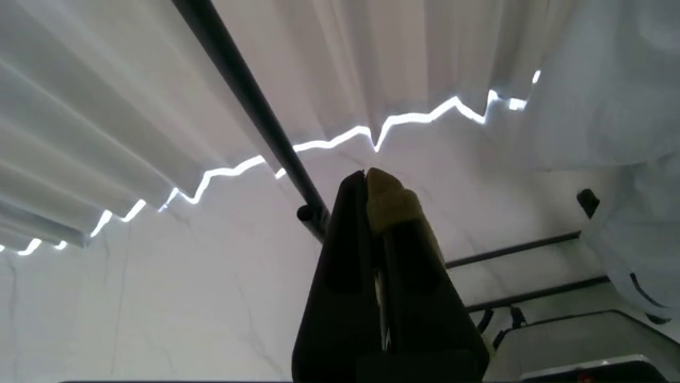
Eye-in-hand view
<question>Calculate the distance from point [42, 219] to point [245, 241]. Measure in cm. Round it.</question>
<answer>around 86 cm</answer>
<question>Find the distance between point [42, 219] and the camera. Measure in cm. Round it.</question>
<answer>around 137 cm</answer>
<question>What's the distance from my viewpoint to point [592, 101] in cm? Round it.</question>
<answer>around 53 cm</answer>
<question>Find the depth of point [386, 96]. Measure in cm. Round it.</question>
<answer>around 125 cm</answer>
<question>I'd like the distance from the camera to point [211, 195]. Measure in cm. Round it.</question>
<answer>around 145 cm</answer>
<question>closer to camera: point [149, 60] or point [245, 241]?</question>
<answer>point [149, 60]</answer>
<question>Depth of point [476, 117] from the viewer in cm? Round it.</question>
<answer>around 133 cm</answer>
